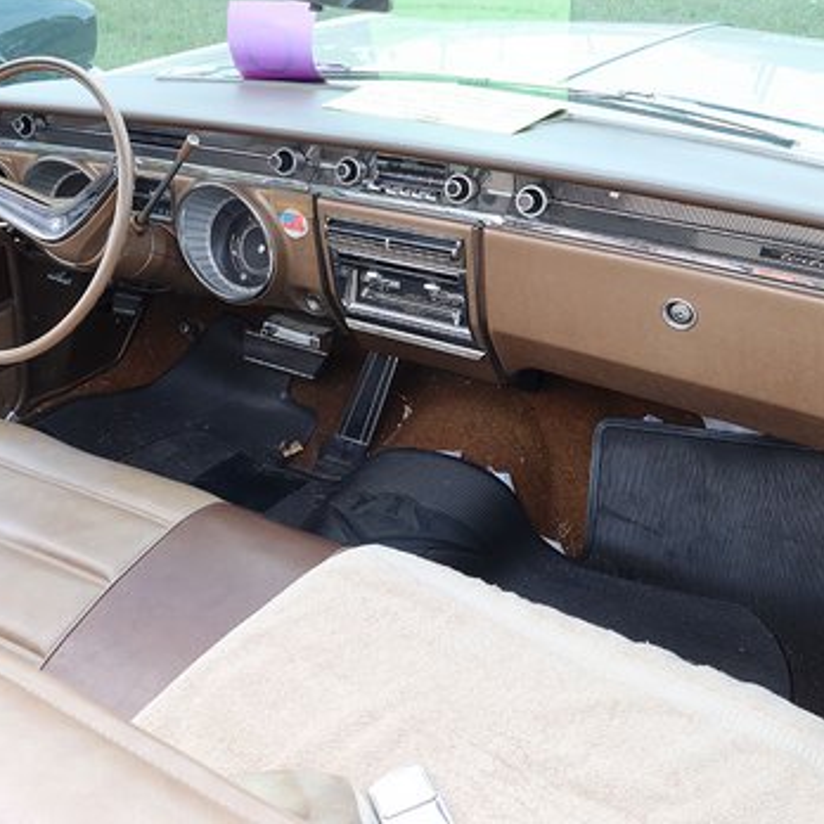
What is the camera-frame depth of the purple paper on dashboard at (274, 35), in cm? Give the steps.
Edge pixels: (226, 40), (314, 40)
Physical size across the view ≈ 19.9 cm
Apparent size = 314 − 226 = 88 px
Focal length ≈ 1170 px
Depth = focal length × physical size / apparent size = 1170 × 19.9 / 88 = 264.6 cm
